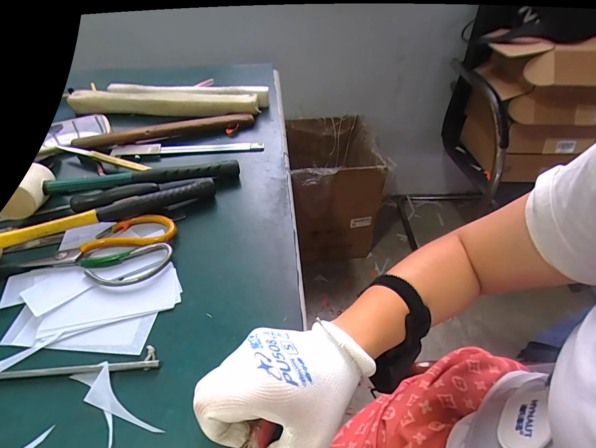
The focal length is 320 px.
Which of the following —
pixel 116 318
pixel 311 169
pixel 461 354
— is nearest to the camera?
pixel 116 318

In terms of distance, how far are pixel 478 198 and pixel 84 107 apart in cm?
173.9

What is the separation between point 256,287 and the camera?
34.1 centimetres

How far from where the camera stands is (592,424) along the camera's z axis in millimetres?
194

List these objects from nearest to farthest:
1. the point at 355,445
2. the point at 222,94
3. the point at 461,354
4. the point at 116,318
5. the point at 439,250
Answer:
the point at 116,318, the point at 439,250, the point at 355,445, the point at 461,354, the point at 222,94

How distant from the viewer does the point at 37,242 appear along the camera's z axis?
0.375 metres

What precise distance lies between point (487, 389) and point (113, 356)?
0.415 m

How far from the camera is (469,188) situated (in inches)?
62.18

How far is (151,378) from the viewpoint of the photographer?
27.3 centimetres

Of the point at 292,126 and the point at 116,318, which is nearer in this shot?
the point at 116,318

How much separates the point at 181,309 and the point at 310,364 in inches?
6.10

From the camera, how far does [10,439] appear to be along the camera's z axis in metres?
0.242

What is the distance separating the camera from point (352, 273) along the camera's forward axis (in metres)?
1.297

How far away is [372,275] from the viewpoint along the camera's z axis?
4.261 feet

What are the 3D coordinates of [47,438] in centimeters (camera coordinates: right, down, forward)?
(-18.8, 16.1, 24.2)

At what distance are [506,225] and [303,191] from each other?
722 mm

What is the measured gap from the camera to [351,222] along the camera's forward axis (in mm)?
1179

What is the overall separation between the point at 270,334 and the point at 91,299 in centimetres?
19.4

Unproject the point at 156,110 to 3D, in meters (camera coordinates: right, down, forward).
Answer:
(-0.255, -0.205, 0.581)

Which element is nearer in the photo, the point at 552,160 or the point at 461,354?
the point at 461,354

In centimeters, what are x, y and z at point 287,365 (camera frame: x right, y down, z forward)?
(-0.7, 9.7, 22.2)

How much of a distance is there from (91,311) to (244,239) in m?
0.168

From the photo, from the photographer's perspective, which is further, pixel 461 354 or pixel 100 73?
pixel 100 73
